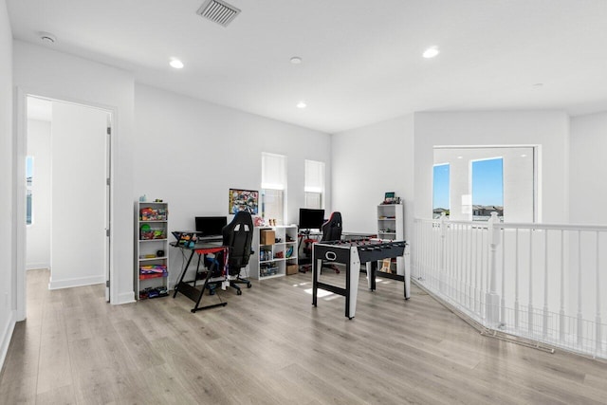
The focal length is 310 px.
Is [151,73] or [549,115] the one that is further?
[549,115]

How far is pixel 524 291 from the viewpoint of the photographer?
18.1 ft

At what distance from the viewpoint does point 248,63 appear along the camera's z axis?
414 cm

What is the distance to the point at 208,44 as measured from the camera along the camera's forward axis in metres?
3.66

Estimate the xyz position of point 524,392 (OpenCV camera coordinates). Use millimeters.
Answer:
(1562, 1338, 2176)

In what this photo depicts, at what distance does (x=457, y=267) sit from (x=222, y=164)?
4.29 metres

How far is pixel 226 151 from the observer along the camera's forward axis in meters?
5.87

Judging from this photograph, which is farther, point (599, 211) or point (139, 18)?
point (599, 211)

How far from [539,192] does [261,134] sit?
5597mm

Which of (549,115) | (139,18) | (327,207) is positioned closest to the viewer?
(139,18)

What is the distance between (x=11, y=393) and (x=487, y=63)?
19.1 ft

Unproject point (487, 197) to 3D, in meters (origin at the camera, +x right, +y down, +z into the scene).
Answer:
(3.76, -0.10, 6.31)

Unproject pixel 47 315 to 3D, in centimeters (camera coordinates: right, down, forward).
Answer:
(-309, 136, 373)

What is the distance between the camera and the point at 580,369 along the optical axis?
8.10ft

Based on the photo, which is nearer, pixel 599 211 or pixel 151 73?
pixel 151 73

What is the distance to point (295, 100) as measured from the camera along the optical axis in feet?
18.1

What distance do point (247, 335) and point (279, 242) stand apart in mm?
3096

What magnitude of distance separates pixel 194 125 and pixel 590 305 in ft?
24.8

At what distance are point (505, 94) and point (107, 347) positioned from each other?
6517 mm

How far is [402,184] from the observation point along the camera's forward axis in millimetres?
6398

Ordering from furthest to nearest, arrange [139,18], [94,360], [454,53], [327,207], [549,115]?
[327,207], [549,115], [454,53], [139,18], [94,360]

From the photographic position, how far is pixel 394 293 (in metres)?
4.80

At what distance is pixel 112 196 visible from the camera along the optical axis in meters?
4.22
